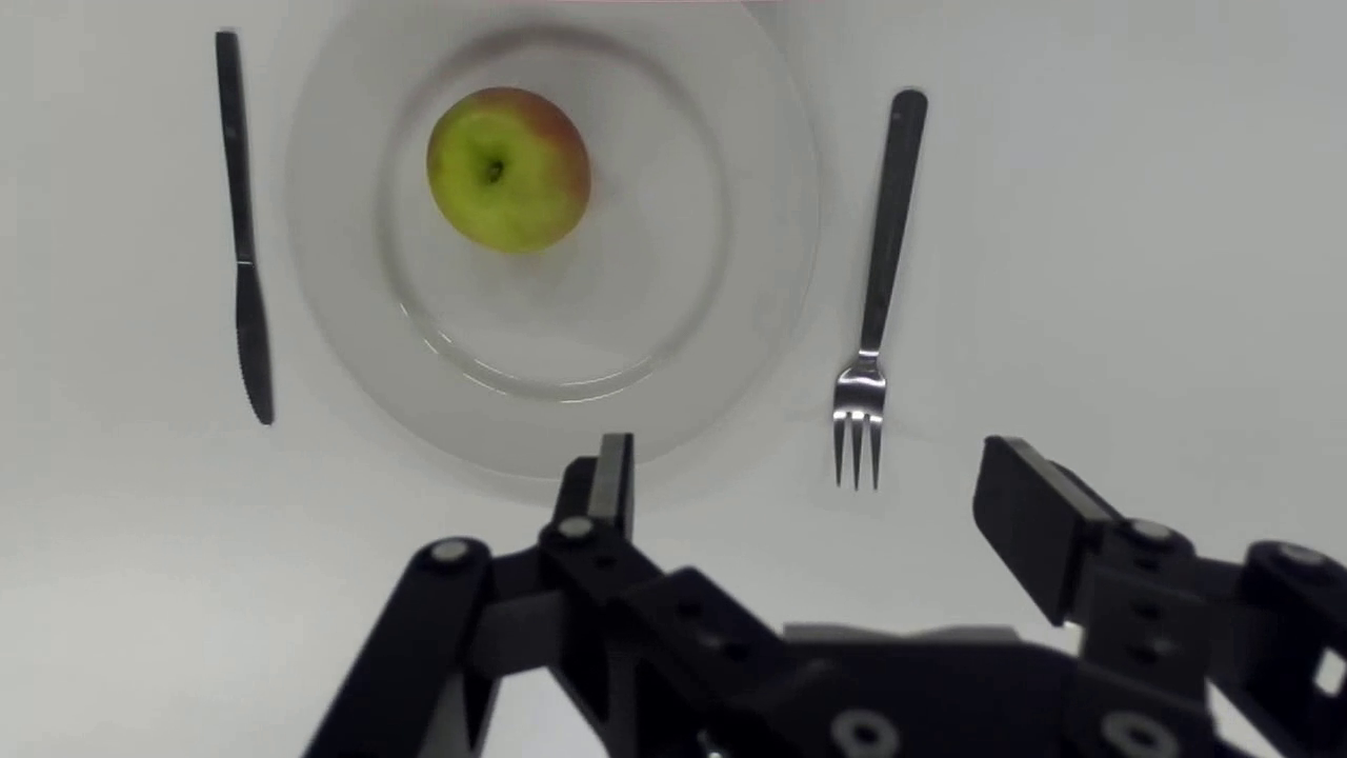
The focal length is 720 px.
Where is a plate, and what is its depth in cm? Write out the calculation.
Position in the image: (630, 262)
Edges: (290, 239), (817, 239)
Size in pixels = 817 - 290 = 527 px
True size ≈ 25.5 cm
Distance from the camera = focal length * true size / size in pixels = 720 * 25.5 / 527 = 34.8 cm
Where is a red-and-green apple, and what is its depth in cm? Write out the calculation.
Position in the image: (510, 167)
Edges: (509, 87), (509, 253)
Size in pixels = 253 - 87 = 166 px
True size ≈ 6.7 cm
Distance from the camera = focal length * true size / size in pixels = 720 * 6.7 / 166 = 29.1 cm
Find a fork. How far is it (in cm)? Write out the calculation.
Position in the image: (882, 270)
Edges: (851, 475), (900, 92)
Size in pixels = sqrt((900 - 851)^2 + (475 - 92)^2) = 386 px
True size ≈ 18.8 cm
Distance from the camera = focal length * true size / size in pixels = 720 * 18.8 / 386 = 35.1 cm
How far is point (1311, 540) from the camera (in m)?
0.357
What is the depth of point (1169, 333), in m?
0.344
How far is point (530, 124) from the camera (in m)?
0.289
